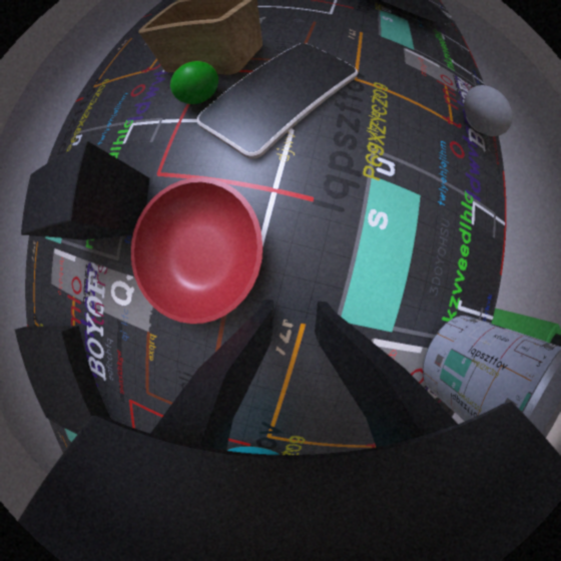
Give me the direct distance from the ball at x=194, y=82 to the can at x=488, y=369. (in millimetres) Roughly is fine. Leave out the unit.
272
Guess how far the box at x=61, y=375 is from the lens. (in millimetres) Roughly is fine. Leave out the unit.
135
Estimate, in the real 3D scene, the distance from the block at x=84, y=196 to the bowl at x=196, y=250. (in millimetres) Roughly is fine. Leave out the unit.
85
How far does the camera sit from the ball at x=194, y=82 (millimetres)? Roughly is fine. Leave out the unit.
108
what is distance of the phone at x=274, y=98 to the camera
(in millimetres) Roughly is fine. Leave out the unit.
131
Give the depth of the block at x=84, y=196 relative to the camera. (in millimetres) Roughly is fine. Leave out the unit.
82
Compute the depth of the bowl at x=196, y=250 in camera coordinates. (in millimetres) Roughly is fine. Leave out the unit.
145
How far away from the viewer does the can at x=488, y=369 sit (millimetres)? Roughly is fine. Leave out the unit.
82
